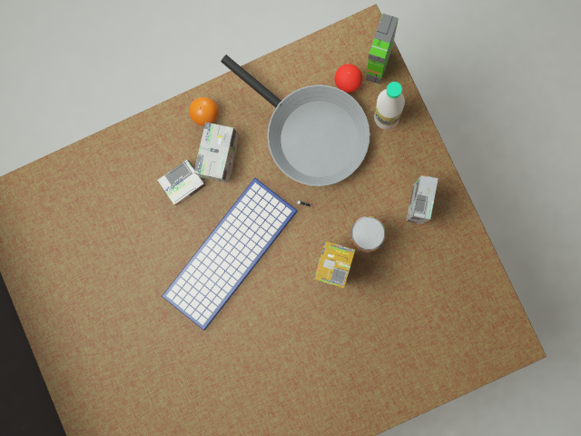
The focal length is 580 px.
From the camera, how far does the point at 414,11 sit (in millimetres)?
2206

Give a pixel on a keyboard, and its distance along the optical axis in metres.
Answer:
(229,253), 1.393 metres

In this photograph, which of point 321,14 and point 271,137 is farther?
point 321,14

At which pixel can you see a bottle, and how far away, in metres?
[389,106], 1.227 metres

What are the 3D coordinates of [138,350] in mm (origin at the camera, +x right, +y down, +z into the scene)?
(-360, 314, 1411)

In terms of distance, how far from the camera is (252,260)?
4.538 feet

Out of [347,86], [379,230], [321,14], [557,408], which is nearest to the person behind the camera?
[379,230]

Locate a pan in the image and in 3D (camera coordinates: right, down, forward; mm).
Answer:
[313,131], at (56, -209, 1405)

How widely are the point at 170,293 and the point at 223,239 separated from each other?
0.588 ft

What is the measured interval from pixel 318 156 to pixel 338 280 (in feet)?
1.173

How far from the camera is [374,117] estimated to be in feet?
4.569

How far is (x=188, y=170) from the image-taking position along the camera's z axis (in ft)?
4.606

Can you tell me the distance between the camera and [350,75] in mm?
1348

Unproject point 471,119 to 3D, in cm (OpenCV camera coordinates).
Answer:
(68.0, -37.1, 215.4)

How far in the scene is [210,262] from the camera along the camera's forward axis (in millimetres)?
1393

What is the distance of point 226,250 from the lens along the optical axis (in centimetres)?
139.1

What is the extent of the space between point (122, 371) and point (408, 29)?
62.58 inches

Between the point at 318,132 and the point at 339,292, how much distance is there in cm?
38.6

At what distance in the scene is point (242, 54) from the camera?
7.413 feet

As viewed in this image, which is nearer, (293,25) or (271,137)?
(271,137)

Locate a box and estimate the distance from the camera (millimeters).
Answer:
(334, 264), 1173 millimeters
